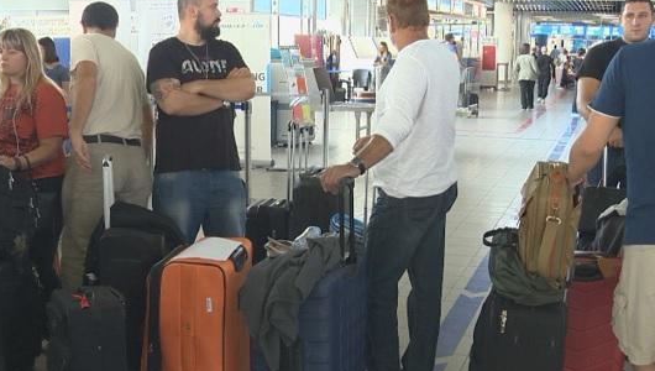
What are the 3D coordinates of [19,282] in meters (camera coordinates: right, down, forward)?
(-1.17, 0.37, 3.31)

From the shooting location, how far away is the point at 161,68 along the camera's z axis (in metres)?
3.36

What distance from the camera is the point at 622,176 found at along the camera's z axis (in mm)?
4397

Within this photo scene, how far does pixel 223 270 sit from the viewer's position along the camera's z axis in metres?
2.72

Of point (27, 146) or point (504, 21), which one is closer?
point (27, 146)

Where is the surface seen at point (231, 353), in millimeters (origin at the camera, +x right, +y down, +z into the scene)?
(-305, 534, 2808)

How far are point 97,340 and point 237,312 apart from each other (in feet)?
1.47

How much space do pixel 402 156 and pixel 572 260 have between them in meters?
0.67

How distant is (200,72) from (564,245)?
4.98 ft

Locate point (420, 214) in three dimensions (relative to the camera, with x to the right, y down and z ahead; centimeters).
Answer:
(32, 10, 310)

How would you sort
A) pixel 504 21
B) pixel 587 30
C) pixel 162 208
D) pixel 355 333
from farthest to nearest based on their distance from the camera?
1. pixel 587 30
2. pixel 504 21
3. pixel 162 208
4. pixel 355 333

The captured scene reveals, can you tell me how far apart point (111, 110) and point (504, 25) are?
85.0ft

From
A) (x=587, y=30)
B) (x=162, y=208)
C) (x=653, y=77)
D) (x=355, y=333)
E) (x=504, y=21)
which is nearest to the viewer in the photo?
(x=653, y=77)

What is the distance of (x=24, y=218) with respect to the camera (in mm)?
3346

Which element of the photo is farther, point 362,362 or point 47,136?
point 47,136

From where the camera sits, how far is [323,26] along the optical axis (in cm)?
2127

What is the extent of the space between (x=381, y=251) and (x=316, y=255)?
1.68 ft

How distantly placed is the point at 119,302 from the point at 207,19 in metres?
1.22

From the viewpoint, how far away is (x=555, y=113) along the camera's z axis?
18.0 meters

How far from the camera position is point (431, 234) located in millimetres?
3185

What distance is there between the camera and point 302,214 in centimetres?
378

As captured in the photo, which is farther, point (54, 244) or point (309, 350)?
point (54, 244)

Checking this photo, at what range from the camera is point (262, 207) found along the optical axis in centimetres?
382
